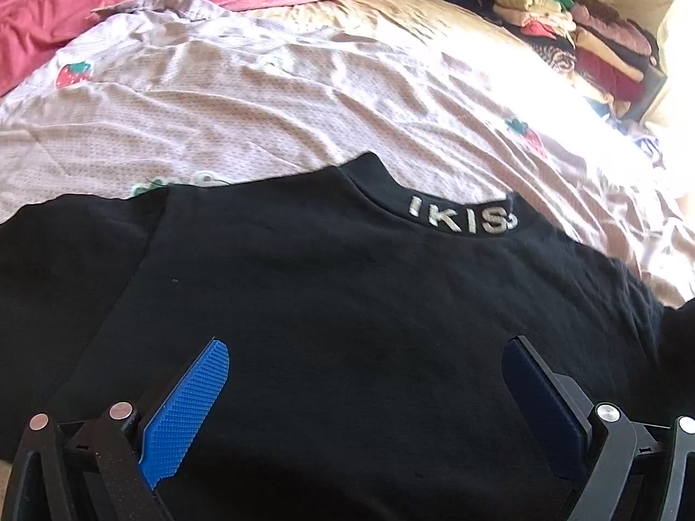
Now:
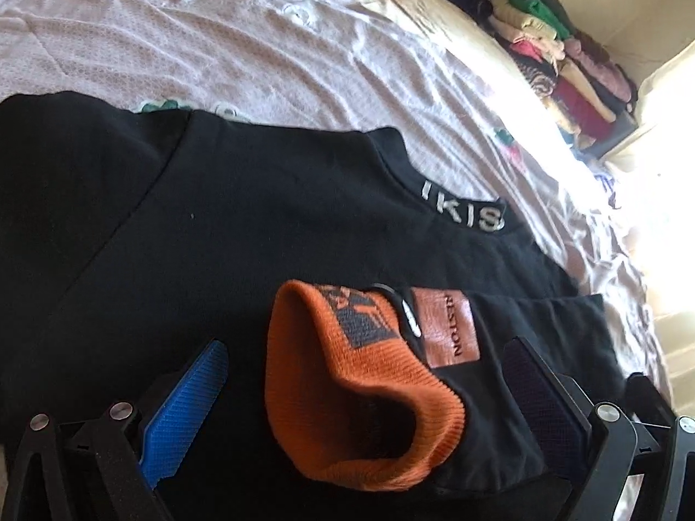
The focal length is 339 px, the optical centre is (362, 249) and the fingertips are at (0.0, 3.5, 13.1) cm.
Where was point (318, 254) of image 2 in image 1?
[299, 294]
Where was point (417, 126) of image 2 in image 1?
[409, 141]
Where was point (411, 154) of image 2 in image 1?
[404, 171]
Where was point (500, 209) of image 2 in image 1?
[505, 206]
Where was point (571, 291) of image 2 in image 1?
[611, 274]
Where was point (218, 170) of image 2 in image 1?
[194, 235]
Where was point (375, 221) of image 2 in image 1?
[357, 251]
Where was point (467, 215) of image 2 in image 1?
[467, 222]
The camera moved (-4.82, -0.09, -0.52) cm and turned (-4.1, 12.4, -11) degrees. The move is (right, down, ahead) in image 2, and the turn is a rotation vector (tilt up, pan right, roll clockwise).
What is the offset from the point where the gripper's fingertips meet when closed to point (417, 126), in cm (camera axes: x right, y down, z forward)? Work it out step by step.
Same point in image 1: (409, 141)
Lens distortion: small
Without the rotation = (409, 141) rotated by (4.1, -12.4, 11) degrees = (358, 119)
Disparity in x = 358 - 417 = -59 px
Pixels from centre = 358 - 362 = -4 px
Depth = (focal length * move right - pixels from centre * move ahead) / disparity = (339 * (-4.82) - (-4) * (-0.52)) / (-59) = (-1633.98 - 2.08) / (-59) = -1636.06 / (-59) = 27.7 cm
Right of the camera: about 4.7 cm
Down from the camera: about -10.6 cm
From the fingertips = (right, down, depth) - fingertips = (4.7, -10.6, 27.7) - (0.0, 3.5, 13.1) = (4.7, -14.1, 14.6) cm
Would closing now pinch that exact spot? no
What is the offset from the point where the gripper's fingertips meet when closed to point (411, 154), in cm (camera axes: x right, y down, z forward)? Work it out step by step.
Same point in image 1: (404, 171)
Lens distortion: small
Without the rotation = (404, 171) rotated by (4.1, -12.4, 11) degrees = (347, 148)
Disparity in x = 347 - 411 = -64 px
Pixels from centre = 347 - 362 = -15 px
Depth = (focal length * move right - pixels from centre * move ahead) / disparity = (339 * (-4.82) - (-15) * (-0.52)) / (-64) = (-1633.98 - 7.8) / (-64) = -1641.78 / (-64) = 25.7 cm
Right of the camera: about 3.8 cm
Down from the camera: about -7.5 cm
From the fingertips = (right, down, depth) - fingertips = (3.8, -7.5, 25.7) - (0.0, 3.5, 13.1) = (3.8, -11.0, 12.6) cm
Would closing now pinch that exact spot? no
